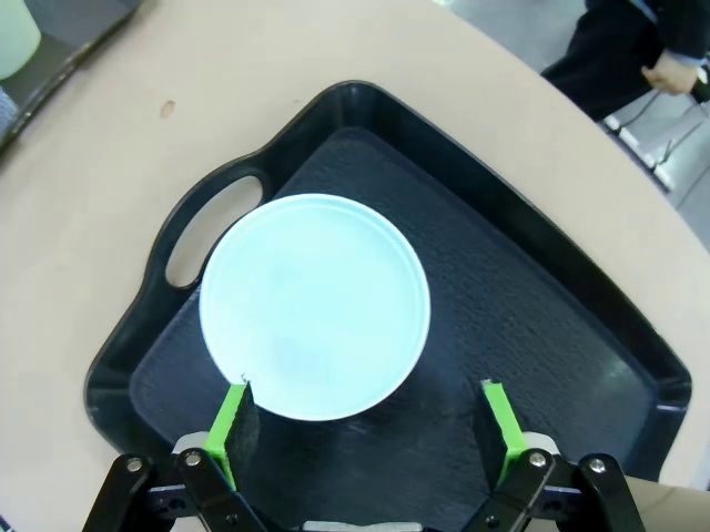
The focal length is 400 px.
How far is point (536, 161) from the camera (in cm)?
29.5
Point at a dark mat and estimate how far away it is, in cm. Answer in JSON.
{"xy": [533, 300], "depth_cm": 26.9}
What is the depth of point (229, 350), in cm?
18.2
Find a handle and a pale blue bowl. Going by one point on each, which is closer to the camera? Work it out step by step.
Handle: pixel (212, 227), depth ≈ 24.8 cm
Pale blue bowl: pixel (313, 305), depth ≈ 19.1 cm
Depths: 19.1 < 24.8
Closer: pale blue bowl
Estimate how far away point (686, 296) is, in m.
0.301
